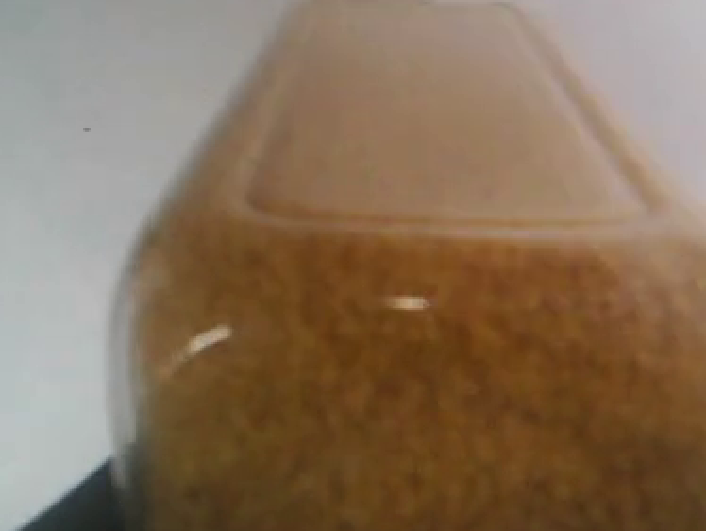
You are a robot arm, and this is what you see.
the surface at (276,6) distance from viewpoint (centimetres): 23.2
distance from camera to the surface at (93,197) (centimetres): 23.7
the surface at (108,101) distance to camera (centimetres): 23.4
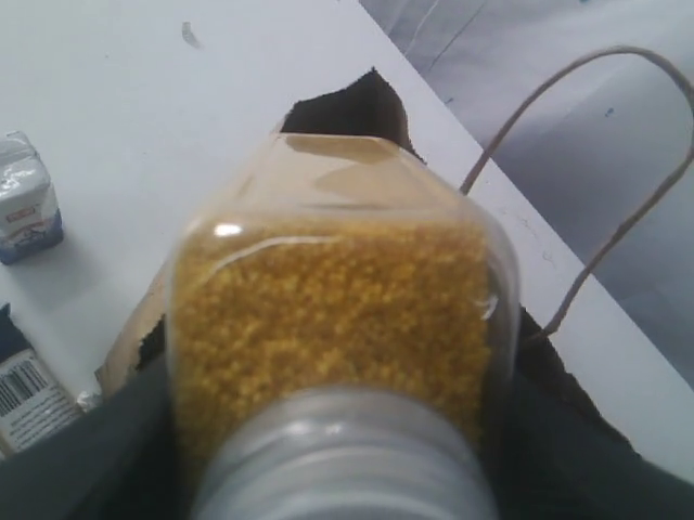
the surface at (691,106) distance from viewpoint (centimetres): 54.4
distance from camera to the surface at (230,65) (centimetres): 55.5
the surface at (534,120) distance to camera (centimetres): 67.6
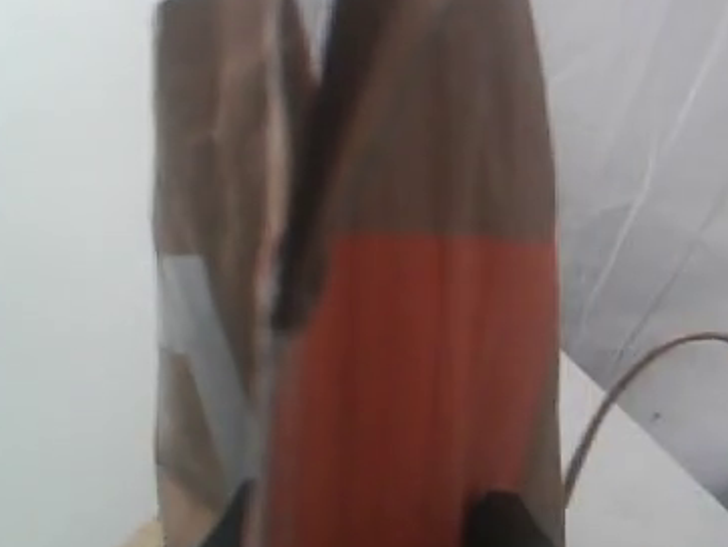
the surface at (67,147) distance from viewpoint (centimetres): 80.7
distance from camera to the surface at (632,505) (centimetres): 63.5
the surface at (73,447) distance to camera (centimetres): 60.4
